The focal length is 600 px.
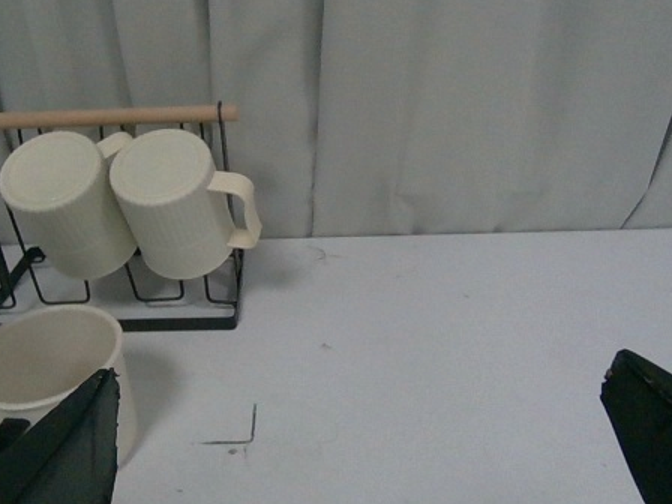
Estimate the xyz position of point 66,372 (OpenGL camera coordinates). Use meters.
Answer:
(-0.193, -0.087, -0.414)

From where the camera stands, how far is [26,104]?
0.533 metres

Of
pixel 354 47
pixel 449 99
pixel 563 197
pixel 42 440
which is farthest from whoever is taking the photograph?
pixel 563 197

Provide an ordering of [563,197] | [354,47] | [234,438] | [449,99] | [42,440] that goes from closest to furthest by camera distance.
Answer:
[42,440]
[234,438]
[354,47]
[449,99]
[563,197]

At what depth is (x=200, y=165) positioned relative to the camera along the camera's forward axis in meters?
0.417

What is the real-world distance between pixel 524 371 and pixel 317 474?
0.621 feet

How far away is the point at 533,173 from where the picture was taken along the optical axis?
60.5cm

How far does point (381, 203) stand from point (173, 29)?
26.3cm

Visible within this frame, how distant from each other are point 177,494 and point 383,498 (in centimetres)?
12.9

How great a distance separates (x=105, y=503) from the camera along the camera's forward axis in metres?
0.094

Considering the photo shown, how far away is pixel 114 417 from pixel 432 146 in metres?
0.508

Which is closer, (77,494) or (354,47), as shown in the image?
(77,494)

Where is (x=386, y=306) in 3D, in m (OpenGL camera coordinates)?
(0.044, -0.049, -0.545)

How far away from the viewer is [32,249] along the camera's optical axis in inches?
21.60

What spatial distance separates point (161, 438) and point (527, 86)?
427mm

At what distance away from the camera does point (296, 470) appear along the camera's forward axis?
1.288 feet

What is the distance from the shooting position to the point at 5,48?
0.503m

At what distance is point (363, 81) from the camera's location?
52.0 centimetres

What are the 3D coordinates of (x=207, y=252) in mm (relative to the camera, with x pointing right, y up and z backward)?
(-101, -1, -463)

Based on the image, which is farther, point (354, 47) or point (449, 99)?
point (449, 99)

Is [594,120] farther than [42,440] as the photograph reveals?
Yes

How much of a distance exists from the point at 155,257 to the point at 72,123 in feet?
0.426

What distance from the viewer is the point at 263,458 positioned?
0.399 meters
